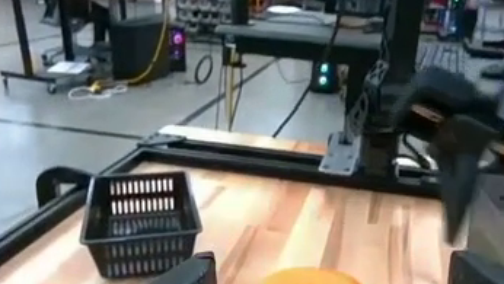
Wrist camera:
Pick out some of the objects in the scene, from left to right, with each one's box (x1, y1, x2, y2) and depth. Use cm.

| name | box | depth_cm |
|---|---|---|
| black plastic basket | [80, 172, 201, 278] | 56.2 |
| black computer tower | [169, 26, 188, 73] | 493.6 |
| black desk | [216, 20, 382, 118] | 106.5 |

